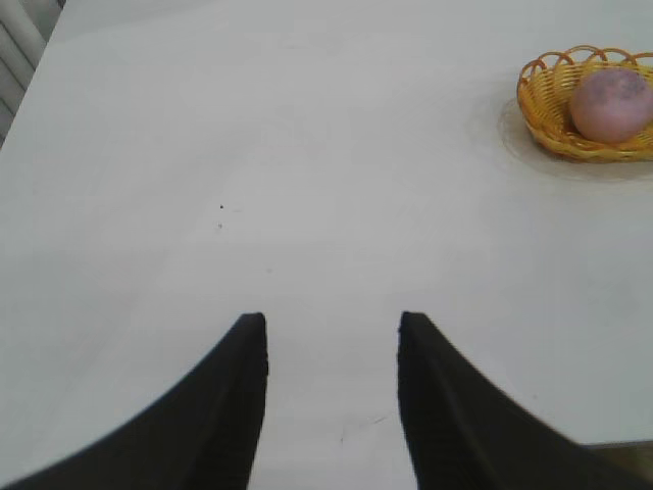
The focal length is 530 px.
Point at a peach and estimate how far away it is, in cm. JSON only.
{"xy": [611, 105], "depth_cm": 41.3}
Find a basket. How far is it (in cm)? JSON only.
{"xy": [541, 111], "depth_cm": 45.1}
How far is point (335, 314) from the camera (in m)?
0.36
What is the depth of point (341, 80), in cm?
50.6
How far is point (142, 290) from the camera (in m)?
0.37
